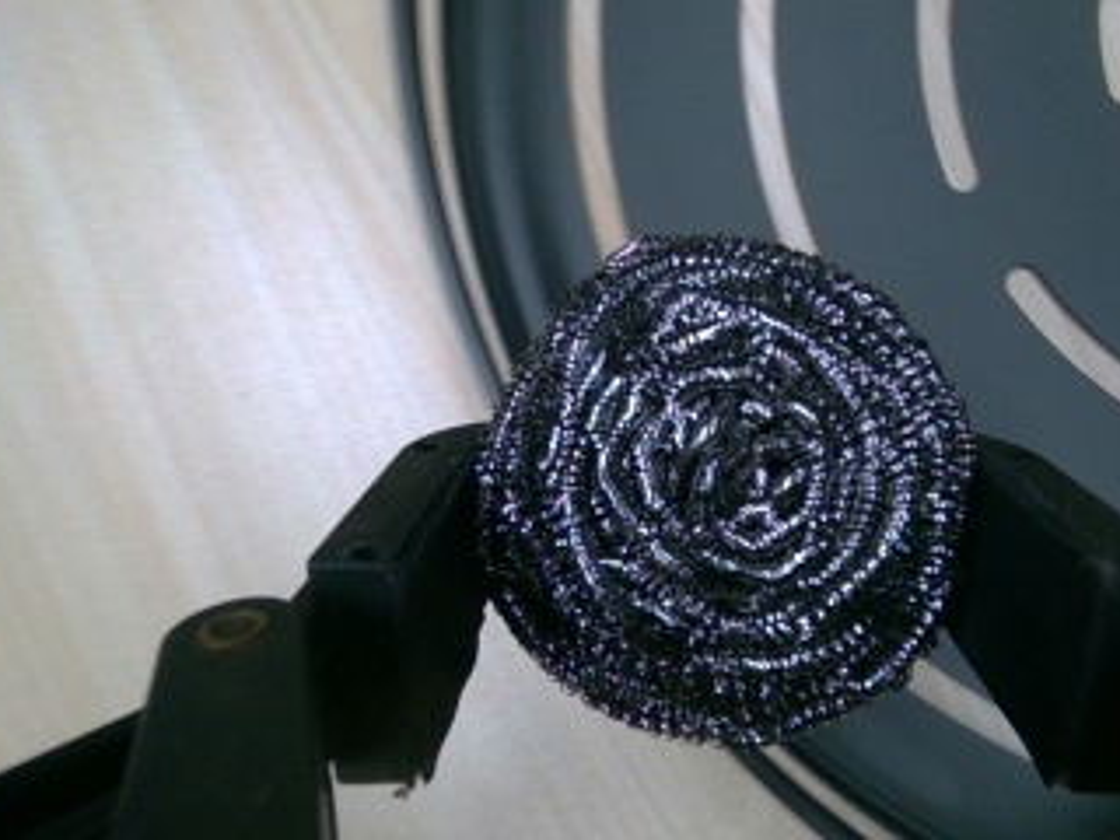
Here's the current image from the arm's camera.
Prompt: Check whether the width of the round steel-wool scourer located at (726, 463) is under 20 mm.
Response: no

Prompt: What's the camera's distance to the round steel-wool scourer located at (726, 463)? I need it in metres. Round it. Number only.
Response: 0.08

